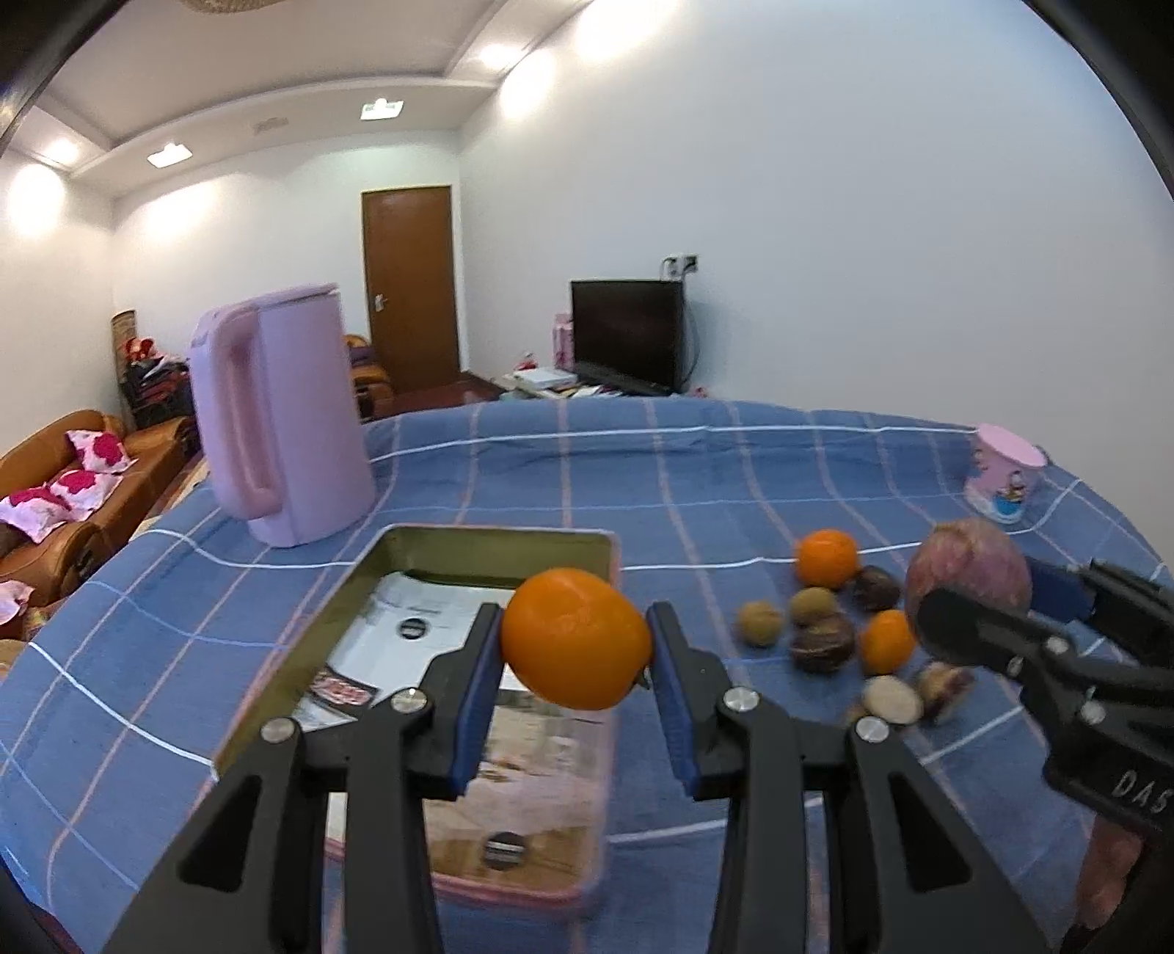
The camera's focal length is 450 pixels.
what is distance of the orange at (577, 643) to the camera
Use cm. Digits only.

10.0

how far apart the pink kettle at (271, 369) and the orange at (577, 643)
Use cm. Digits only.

32.1

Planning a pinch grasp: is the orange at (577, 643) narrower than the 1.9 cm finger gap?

nope

